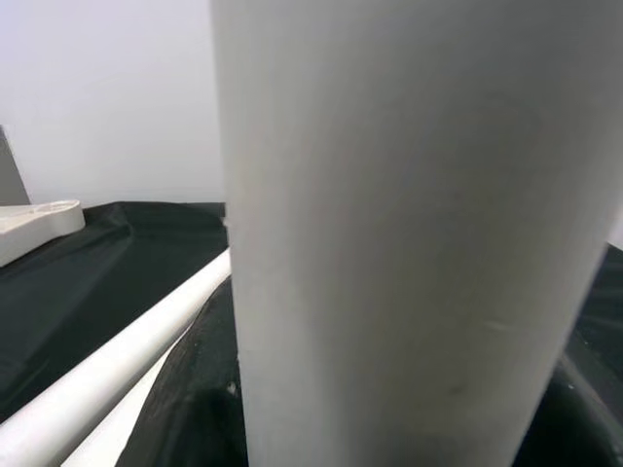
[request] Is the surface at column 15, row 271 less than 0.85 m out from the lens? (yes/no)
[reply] Yes
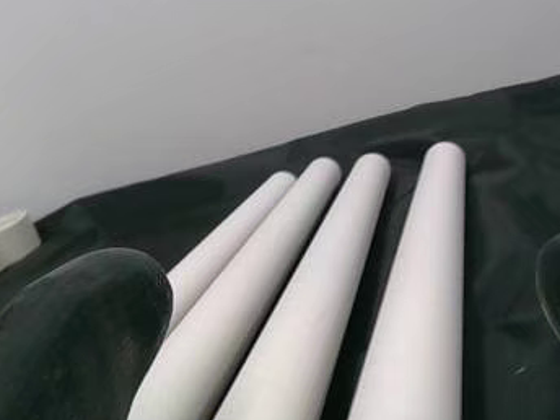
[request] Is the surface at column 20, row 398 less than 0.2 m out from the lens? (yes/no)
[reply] Yes
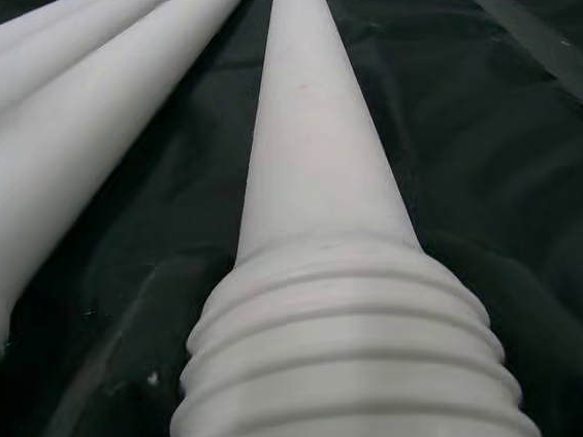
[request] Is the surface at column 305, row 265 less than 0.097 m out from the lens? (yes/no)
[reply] Yes
